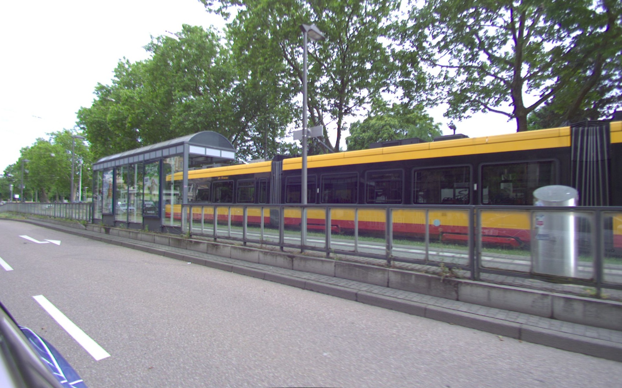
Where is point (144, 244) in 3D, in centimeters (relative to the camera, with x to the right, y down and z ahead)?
(-473, 146, 946)

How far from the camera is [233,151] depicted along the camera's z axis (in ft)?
35.1

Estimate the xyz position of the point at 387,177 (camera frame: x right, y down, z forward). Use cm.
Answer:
(290, -51, 1146)

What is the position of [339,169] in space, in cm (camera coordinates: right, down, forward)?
(131, -89, 1278)

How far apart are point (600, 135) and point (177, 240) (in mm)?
11148

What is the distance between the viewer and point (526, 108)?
17.1 meters

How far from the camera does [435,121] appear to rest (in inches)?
1944

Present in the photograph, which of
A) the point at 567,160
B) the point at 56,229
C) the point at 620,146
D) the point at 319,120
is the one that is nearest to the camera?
the point at 319,120

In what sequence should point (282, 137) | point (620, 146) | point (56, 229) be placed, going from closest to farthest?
point (620, 146)
point (56, 229)
point (282, 137)

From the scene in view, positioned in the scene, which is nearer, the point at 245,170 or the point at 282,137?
the point at 245,170

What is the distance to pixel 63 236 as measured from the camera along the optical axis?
12.9m

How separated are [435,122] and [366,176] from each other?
42.2 meters

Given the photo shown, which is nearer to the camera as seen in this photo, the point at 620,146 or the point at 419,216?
the point at 620,146

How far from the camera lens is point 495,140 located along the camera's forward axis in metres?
9.23

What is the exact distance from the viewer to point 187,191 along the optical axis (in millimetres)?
9436

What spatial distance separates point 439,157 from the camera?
10.2 m

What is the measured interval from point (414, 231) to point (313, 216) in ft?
14.1

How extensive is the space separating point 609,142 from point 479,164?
2.81 meters

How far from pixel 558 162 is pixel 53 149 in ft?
284

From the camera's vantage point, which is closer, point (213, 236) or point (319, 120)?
point (319, 120)

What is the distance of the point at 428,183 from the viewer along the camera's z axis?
1251cm

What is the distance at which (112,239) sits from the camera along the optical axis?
10990mm

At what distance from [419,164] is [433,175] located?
2372 millimetres
